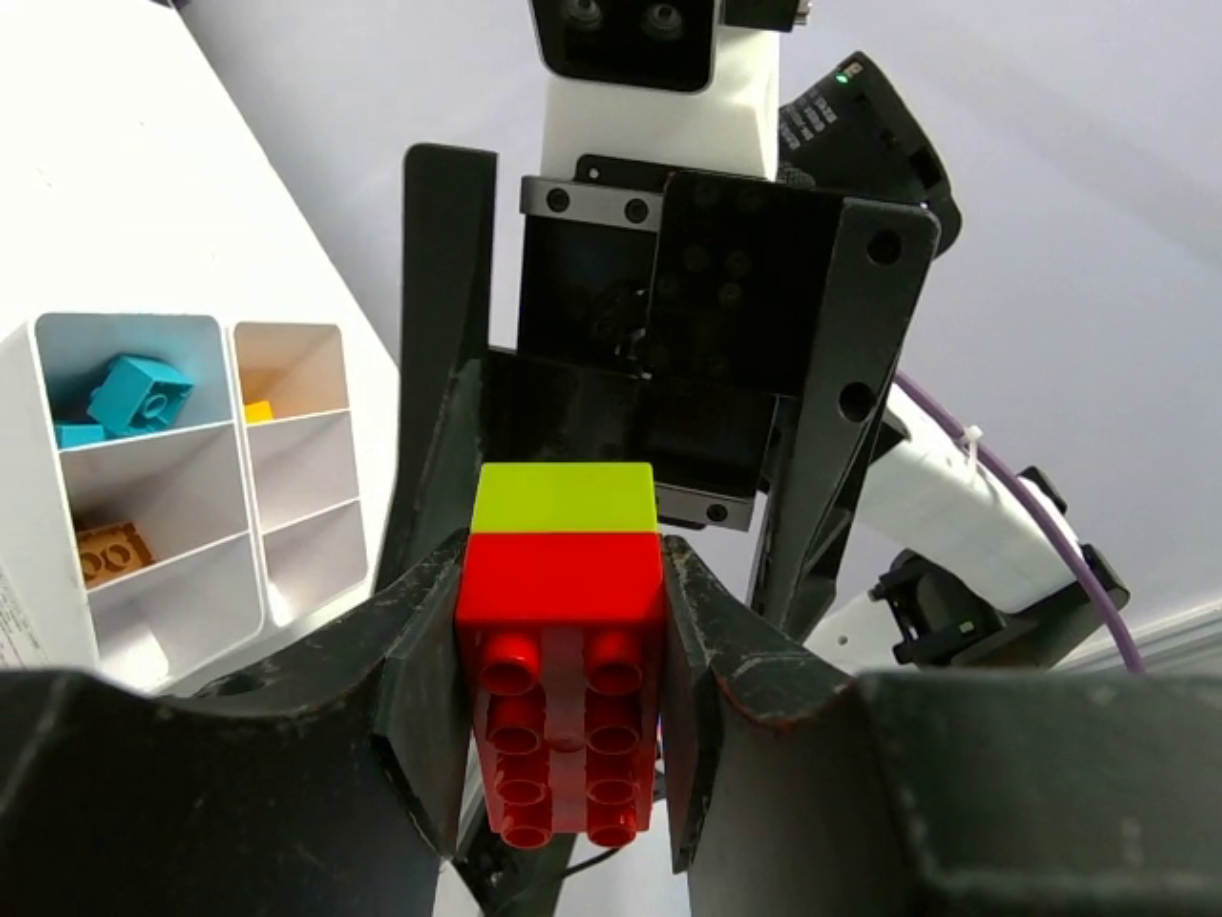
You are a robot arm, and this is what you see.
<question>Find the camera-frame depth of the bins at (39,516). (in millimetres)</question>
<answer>281mm</answer>
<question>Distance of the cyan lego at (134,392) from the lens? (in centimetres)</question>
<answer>33.4cm</answer>
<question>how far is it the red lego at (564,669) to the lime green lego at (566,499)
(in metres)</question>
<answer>0.030m</answer>
